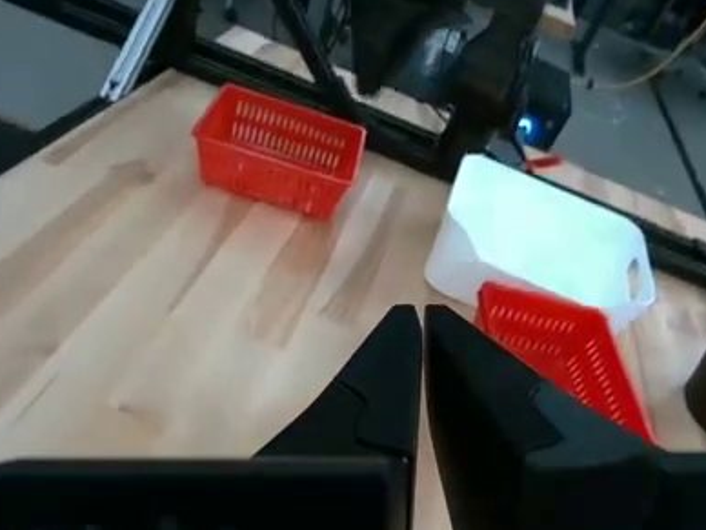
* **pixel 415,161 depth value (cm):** 70
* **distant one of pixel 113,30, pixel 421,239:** pixel 113,30
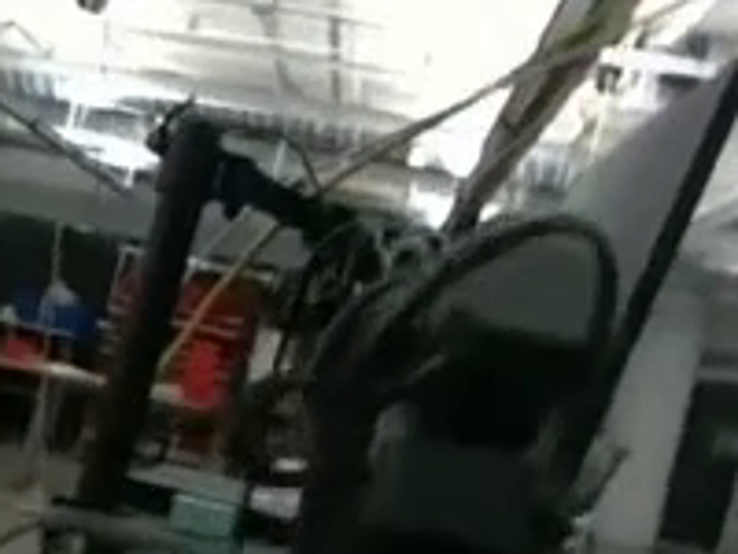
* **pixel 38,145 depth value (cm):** 538
